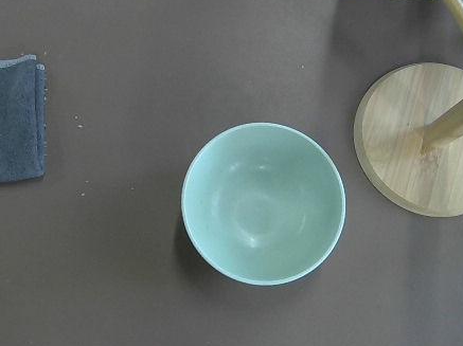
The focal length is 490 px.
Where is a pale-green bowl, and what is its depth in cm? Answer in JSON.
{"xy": [263, 203], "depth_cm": 44.8}
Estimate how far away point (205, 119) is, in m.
0.479
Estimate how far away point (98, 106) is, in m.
0.484
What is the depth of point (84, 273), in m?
0.445
